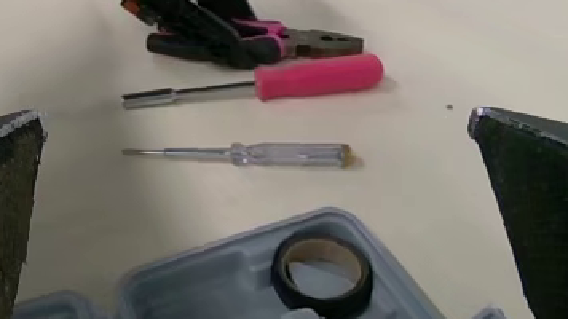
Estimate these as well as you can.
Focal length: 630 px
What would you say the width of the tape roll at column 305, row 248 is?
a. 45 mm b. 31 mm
a

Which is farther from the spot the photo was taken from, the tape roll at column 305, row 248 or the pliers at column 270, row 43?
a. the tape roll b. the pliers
b

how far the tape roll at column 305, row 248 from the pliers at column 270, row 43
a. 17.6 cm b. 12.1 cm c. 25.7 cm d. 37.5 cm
a

